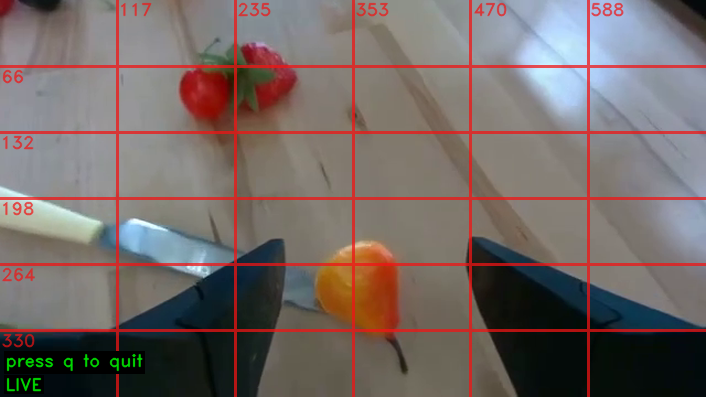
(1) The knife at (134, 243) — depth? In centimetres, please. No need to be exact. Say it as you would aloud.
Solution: fifteen centimetres
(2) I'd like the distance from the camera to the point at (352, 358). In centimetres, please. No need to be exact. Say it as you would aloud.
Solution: thirteen centimetres
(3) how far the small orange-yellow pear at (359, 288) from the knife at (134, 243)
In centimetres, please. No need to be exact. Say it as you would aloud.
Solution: nine centimetres
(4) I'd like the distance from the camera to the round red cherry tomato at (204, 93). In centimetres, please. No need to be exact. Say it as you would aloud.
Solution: seventeen centimetres
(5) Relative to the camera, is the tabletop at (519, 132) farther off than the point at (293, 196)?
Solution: yep
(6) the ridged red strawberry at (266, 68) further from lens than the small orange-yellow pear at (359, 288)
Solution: yep
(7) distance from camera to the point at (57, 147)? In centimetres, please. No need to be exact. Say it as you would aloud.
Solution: seventeen centimetres
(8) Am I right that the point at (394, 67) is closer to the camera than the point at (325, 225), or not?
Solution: nope
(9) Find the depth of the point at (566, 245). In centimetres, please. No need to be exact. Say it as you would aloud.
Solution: sixteen centimetres
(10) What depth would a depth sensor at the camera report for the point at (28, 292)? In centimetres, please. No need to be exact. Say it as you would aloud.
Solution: fourteen centimetres
